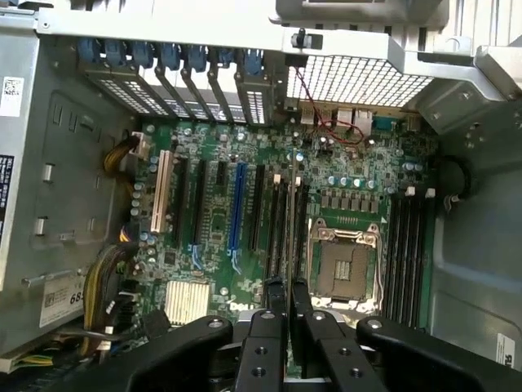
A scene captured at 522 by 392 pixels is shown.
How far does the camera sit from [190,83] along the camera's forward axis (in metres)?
0.254

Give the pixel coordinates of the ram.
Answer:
(290,228)

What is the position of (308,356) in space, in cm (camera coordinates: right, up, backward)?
(1.6, -5.0, -10.3)

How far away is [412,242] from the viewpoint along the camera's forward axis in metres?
0.330

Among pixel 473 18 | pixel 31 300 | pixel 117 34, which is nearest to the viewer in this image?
pixel 117 34

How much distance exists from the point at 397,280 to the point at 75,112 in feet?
1.093

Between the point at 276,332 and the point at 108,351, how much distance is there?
0.849ft

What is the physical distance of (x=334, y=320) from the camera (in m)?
0.110

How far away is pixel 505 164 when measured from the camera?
0.777 ft

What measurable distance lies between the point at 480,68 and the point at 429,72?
33mm

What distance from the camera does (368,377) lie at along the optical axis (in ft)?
0.240

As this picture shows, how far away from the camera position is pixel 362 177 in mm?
340

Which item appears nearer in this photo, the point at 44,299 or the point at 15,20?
the point at 15,20

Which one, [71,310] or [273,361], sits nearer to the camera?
[273,361]

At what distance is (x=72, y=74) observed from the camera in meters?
0.241

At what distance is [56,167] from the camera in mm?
234

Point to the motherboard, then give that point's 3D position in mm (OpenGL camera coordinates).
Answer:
(204, 270), at (-59, -75, -339)

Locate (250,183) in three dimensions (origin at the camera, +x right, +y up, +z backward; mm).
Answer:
(-10, 17, -344)

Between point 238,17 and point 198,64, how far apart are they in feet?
0.607
